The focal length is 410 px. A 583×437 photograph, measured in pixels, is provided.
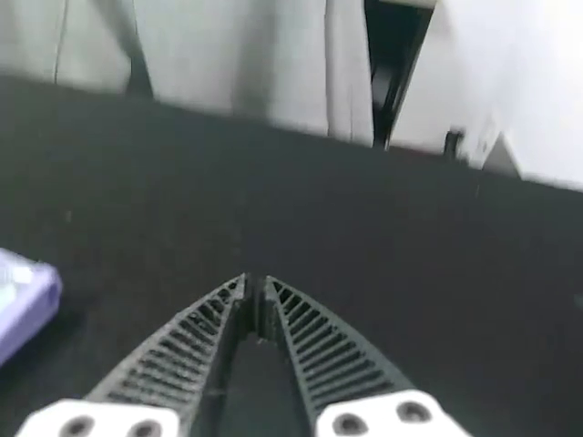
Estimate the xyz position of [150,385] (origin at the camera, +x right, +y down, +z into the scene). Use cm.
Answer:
(-2.9, 3.7, 8.8)

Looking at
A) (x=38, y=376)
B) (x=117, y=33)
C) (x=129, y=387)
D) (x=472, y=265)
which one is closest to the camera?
(x=129, y=387)

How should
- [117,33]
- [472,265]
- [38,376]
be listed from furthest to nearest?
[117,33]
[472,265]
[38,376]

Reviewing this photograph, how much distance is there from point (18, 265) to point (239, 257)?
0.443ft

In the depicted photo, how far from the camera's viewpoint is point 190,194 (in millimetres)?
348

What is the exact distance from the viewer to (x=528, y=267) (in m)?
0.32

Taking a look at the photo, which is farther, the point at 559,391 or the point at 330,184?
the point at 330,184

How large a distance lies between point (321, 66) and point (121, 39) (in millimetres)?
231

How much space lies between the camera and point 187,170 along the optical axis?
1.219 feet

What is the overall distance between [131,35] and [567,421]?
0.53 m

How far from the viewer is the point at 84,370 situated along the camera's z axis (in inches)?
9.21

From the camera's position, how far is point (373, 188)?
14.72 inches

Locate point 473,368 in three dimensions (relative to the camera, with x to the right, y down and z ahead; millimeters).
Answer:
(114, 95, 253)

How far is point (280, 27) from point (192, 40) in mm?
99

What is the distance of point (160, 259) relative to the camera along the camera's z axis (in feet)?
0.97

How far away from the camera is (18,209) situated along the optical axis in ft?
1.05

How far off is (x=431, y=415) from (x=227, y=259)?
235mm

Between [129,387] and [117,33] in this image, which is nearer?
[129,387]

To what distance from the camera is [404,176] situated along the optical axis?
1.287 feet

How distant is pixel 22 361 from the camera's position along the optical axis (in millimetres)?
234

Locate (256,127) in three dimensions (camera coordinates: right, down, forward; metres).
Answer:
(-0.032, -0.091, 0.436)

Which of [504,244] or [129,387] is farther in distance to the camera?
[504,244]

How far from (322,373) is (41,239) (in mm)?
279
